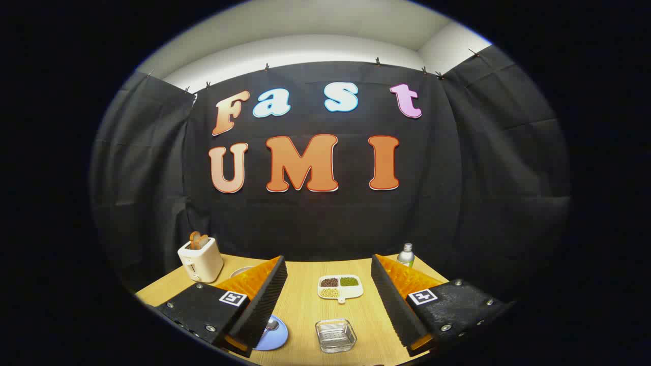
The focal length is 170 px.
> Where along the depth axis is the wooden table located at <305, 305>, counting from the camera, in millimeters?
Approximately 391 mm.
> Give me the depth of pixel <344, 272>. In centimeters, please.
Approximately 59.1 cm.
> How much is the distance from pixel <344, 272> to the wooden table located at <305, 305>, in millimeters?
Approximately 243 mm.
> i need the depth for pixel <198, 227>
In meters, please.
Approximately 0.805 m.
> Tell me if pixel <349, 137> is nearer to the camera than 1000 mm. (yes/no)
Yes.
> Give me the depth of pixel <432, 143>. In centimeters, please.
Approximately 72.2 cm.
